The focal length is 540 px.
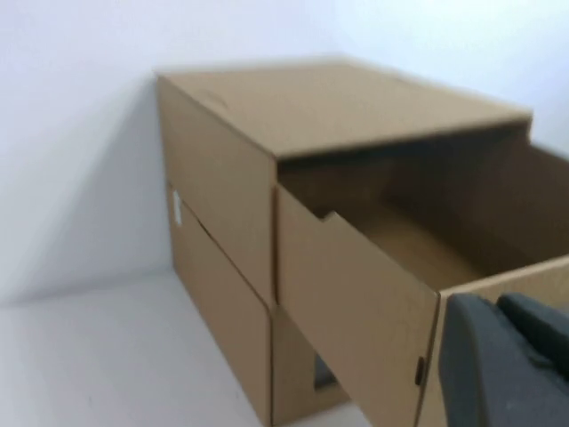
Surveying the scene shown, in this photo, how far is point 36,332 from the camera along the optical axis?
0.52 metres

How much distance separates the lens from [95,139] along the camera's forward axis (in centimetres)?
51.8

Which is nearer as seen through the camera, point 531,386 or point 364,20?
point 531,386

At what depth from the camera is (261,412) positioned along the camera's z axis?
1.359ft

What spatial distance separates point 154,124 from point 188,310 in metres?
0.19

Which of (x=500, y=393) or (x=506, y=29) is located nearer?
(x=500, y=393)

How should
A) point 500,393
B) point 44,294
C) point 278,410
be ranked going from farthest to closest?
1. point 44,294
2. point 278,410
3. point 500,393

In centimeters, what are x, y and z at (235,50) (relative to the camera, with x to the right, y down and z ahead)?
(-4.3, -16.8, 53.2)

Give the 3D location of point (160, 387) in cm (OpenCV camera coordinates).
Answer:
(-9.9, 13.9, 45.1)

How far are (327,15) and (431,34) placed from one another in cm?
13.5

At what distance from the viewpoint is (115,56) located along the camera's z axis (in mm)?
495

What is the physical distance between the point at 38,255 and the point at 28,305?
5.9 cm

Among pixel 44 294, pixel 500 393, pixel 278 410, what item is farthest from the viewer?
pixel 44 294

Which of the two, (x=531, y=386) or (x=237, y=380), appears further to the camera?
(x=237, y=380)

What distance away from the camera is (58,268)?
1.827 ft

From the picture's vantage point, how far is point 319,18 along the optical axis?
551 mm

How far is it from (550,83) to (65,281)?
2.119 ft

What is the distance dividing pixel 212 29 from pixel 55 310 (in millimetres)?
321

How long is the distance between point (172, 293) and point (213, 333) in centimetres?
8.4

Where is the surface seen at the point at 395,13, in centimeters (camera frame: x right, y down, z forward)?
(12.4, -22.2, 58.3)

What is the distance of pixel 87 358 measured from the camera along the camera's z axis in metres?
0.48

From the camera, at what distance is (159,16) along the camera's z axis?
494 millimetres

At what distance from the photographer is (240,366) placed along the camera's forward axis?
44.6 centimetres
